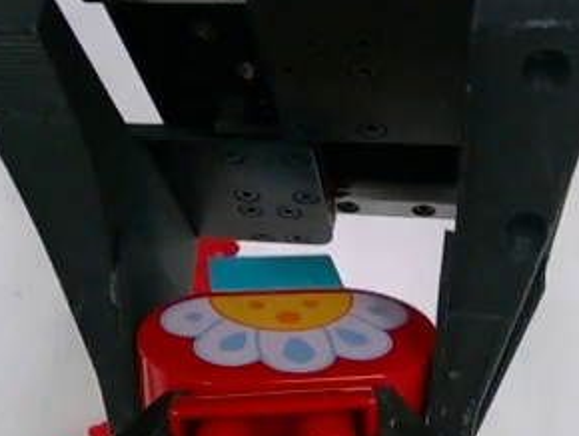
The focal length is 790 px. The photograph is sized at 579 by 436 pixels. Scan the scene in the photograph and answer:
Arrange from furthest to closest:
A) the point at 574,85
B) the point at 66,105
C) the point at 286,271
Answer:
the point at 286,271 → the point at 66,105 → the point at 574,85

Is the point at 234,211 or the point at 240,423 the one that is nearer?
the point at 240,423

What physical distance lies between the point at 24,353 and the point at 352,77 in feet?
1.228

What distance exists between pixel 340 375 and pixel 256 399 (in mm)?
21

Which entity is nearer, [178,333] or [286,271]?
[178,333]

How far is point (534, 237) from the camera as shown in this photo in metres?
0.145

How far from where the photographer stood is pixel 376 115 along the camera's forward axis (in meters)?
0.161

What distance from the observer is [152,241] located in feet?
0.604

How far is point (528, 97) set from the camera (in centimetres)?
12.7

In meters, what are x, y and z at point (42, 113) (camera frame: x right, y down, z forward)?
(-0.045, -0.019, 0.149)

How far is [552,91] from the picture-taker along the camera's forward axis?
126mm

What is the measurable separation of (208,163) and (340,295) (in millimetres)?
43

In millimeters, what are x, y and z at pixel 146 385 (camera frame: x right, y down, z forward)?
(-29, 34, 159)

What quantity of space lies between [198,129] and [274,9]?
0.161 feet

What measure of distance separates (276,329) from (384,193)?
0.053 metres

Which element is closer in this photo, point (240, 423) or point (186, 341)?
point (240, 423)

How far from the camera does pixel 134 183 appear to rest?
0.574 ft

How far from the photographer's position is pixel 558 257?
60.1 centimetres

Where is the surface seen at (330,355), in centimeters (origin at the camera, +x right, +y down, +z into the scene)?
(0.8, 2.7, 15.6)

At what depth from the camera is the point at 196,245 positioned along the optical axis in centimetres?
21.6

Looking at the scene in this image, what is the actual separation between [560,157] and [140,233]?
9.1 centimetres

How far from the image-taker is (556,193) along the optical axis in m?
0.138

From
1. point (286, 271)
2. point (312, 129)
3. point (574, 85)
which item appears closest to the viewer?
point (574, 85)
